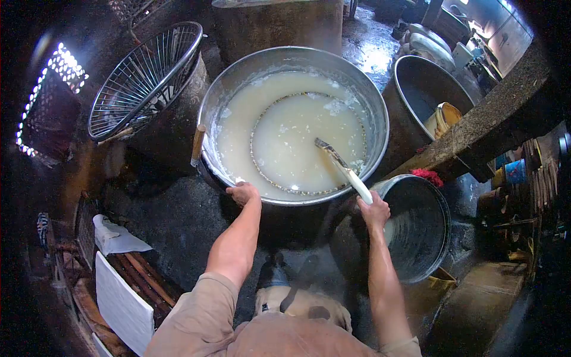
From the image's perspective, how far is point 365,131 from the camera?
802mm

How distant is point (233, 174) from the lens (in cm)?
77.4

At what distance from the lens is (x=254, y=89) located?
0.88 meters

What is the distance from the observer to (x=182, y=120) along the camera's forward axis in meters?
0.84

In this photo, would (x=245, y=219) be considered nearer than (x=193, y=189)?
Yes

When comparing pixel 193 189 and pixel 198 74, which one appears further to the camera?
pixel 193 189

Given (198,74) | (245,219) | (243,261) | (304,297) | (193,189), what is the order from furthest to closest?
(193,189) > (198,74) > (304,297) > (245,219) > (243,261)

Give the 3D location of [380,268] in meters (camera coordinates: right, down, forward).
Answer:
(0.213, 0.213, 0.368)

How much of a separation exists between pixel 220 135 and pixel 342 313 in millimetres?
898

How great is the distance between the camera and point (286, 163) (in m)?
0.78

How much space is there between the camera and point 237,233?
36.0cm

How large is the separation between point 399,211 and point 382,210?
779 millimetres

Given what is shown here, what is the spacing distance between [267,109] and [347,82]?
43.8 cm

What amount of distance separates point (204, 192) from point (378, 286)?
136.3 cm

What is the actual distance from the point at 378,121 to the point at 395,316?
72.5 cm

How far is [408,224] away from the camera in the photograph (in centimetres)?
95.7

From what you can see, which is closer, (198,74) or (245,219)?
(245,219)

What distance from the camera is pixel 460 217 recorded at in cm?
122.5

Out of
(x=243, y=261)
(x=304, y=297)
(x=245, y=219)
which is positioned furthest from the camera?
(x=304, y=297)

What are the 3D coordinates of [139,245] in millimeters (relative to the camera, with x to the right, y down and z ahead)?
(-1082, 463, 896)

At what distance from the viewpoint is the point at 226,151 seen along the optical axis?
0.80m

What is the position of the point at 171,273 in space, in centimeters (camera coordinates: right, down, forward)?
(-81.9, 63.1, 93.2)

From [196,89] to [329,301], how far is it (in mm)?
1132
